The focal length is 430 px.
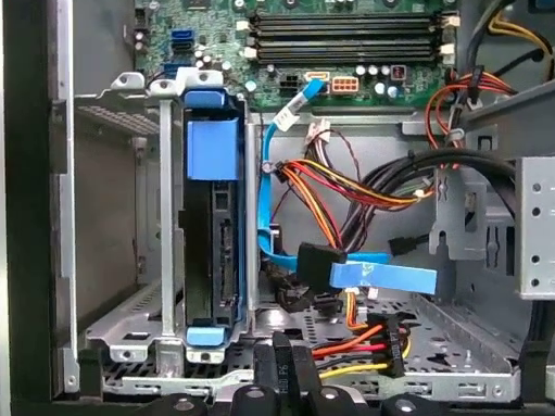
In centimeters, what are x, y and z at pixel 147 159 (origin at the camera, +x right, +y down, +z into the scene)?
(-10.6, -4.0, 34.3)

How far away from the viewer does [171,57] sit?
0.325 metres

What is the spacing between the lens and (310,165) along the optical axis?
287 mm

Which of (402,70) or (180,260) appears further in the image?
(402,70)

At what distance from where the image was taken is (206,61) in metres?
0.317

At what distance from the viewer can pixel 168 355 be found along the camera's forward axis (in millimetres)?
199

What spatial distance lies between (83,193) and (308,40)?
19.7 cm

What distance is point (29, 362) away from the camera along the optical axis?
0.177 metres

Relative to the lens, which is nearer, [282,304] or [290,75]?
[282,304]

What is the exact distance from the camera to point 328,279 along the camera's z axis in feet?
0.455

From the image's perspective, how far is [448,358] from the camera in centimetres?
22.8

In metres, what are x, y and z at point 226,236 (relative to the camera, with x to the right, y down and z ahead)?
(-0.024, 0.013, 0.196)

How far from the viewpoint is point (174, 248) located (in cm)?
19.7

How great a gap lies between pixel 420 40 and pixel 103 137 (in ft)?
0.777

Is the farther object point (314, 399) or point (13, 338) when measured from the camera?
point (13, 338)

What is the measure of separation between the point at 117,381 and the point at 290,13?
275mm

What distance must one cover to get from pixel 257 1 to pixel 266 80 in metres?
0.061

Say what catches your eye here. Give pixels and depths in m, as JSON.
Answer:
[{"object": "disk", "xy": [210, 249], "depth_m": 0.195}]
